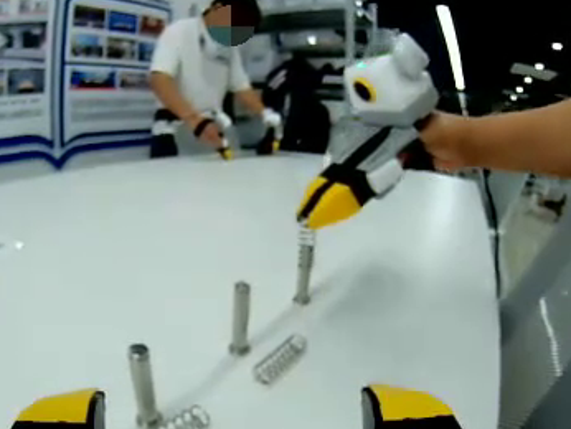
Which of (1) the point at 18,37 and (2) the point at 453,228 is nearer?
(2) the point at 453,228

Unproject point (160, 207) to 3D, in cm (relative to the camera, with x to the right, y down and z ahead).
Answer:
(-23.7, -1.5, 63.8)

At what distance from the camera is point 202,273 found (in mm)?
383

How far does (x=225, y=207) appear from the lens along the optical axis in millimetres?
662

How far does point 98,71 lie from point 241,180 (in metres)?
1.840

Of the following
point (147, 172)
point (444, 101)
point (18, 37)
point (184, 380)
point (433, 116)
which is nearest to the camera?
point (184, 380)

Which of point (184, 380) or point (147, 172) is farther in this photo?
point (147, 172)

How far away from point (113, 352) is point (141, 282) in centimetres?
11.9

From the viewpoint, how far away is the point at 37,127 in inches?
69.06

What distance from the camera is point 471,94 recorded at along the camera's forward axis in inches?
154.52

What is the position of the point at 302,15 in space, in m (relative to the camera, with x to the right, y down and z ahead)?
(0.186, -1.517, 2.376)

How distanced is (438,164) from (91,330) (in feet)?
1.209

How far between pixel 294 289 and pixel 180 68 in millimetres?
1221

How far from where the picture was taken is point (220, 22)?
1.236 m

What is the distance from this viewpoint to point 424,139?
0.306m

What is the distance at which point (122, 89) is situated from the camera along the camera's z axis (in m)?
2.260

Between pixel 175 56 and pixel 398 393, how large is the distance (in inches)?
55.76

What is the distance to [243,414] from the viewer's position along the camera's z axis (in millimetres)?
192

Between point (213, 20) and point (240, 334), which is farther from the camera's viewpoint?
point (213, 20)

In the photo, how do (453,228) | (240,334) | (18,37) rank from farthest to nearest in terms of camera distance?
(18,37), (453,228), (240,334)

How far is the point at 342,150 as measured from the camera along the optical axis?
0.353 m

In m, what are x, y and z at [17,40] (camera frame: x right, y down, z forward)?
(-1.560, -1.106, 1.459)

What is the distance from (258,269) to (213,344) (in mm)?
152
